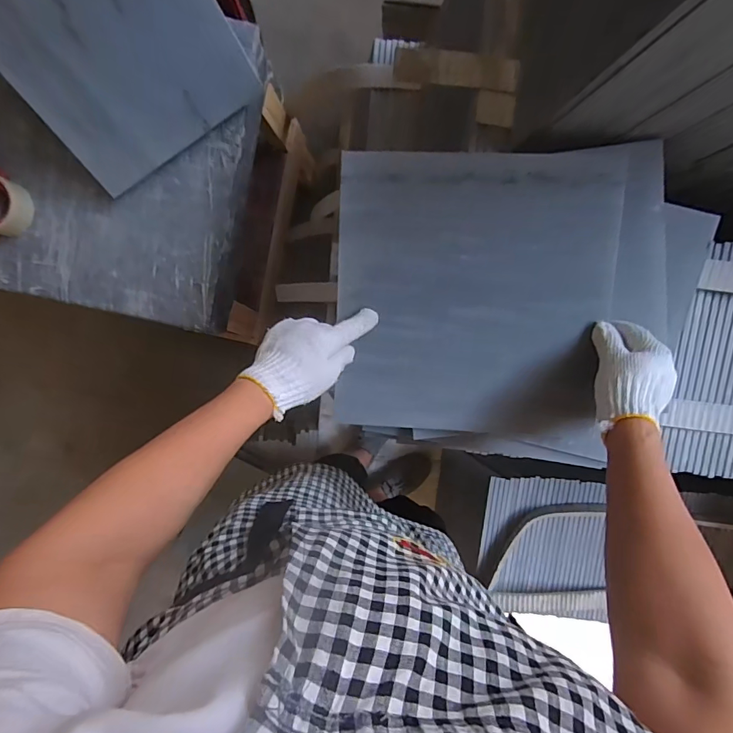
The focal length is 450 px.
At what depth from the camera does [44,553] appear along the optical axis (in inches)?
10.65

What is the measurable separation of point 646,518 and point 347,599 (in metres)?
0.27

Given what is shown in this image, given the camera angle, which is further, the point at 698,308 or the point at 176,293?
the point at 176,293

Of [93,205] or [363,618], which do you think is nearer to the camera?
[363,618]

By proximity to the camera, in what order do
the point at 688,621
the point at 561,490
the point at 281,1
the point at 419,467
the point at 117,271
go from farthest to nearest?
the point at 281,1 → the point at 419,467 → the point at 561,490 → the point at 117,271 → the point at 688,621

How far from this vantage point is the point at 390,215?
0.52 meters

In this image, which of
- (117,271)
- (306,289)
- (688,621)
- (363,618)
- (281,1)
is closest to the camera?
(363,618)

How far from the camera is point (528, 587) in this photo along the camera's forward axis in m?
0.90

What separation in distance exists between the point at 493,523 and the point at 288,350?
66.6 cm

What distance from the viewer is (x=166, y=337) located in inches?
49.73

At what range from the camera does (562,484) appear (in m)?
0.89

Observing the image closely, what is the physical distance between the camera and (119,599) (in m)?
0.29

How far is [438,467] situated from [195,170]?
862 mm

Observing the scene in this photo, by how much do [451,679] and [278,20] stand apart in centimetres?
166.1

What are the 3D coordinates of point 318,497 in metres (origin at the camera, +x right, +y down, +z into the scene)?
(-0.059, 0.164, 0.544)

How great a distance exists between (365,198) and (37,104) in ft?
1.82

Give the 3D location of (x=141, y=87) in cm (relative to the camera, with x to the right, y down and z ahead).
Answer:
(-33.9, -41.6, 73.5)

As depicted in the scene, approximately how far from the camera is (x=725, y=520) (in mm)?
916

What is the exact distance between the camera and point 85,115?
29.01 inches

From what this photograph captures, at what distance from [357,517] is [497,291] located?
292 millimetres

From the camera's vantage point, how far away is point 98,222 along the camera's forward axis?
0.81 metres

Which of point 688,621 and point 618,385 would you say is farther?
point 618,385

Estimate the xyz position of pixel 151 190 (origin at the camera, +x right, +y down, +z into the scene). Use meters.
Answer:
(-0.361, -0.291, 0.802)
